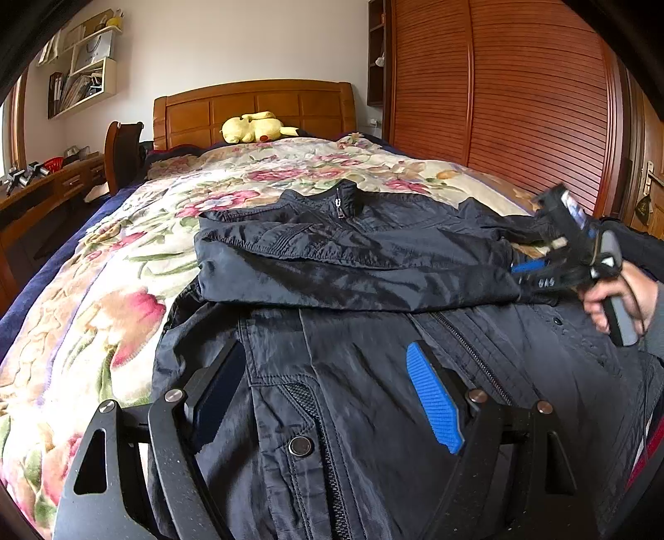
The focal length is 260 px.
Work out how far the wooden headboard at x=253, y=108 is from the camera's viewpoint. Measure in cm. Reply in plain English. Roughly 135.8 centimeters from the viewpoint.
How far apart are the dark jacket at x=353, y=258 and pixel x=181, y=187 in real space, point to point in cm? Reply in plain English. About 74.3 centimeters apart.
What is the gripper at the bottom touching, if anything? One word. jacket
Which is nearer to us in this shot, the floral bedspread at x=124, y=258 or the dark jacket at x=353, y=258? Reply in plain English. The closer one is the dark jacket.
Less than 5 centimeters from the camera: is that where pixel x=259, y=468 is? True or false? False
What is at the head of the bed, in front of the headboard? a yellow plush toy
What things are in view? jacket, bed, bedspread, plush toy, headboard, wardrobe, desk, shelves, grippers, hand
